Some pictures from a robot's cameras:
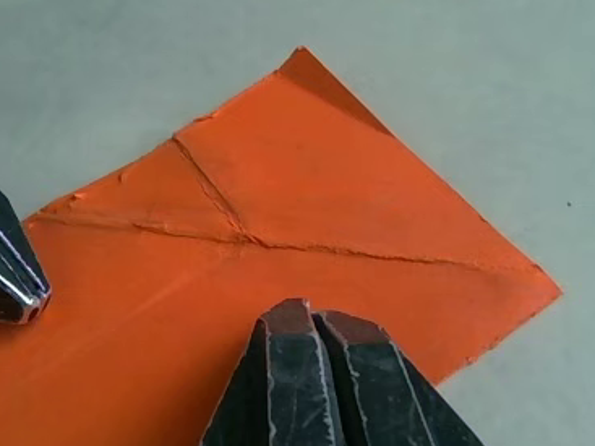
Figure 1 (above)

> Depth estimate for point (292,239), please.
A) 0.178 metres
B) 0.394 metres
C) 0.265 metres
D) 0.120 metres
D
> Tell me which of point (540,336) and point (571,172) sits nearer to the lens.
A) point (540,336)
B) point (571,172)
A
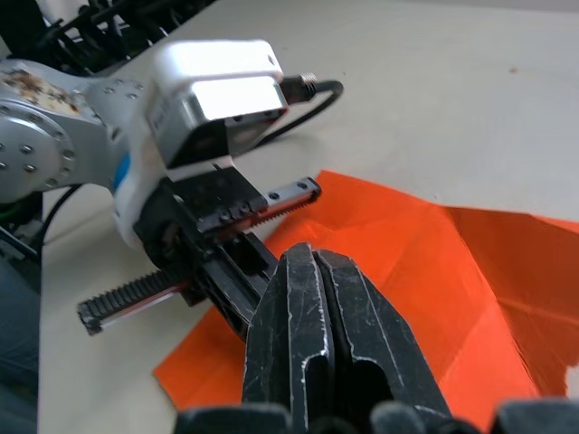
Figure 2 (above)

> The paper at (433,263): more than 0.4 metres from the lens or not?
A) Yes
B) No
B
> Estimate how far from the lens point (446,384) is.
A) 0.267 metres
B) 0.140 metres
B
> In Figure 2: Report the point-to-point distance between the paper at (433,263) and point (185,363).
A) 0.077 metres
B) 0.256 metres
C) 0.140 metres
C
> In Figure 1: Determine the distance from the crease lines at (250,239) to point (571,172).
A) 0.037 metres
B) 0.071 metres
B
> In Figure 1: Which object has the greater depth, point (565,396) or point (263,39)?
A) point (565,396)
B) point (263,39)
B
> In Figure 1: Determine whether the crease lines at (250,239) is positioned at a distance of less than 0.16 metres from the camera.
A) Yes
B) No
A
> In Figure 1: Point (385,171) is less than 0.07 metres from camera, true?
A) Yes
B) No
B
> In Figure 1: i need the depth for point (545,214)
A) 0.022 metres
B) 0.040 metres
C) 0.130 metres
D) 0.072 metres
C
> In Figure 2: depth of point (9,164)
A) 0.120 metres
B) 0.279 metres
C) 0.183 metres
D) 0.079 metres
C
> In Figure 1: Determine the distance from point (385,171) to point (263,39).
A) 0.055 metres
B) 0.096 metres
A
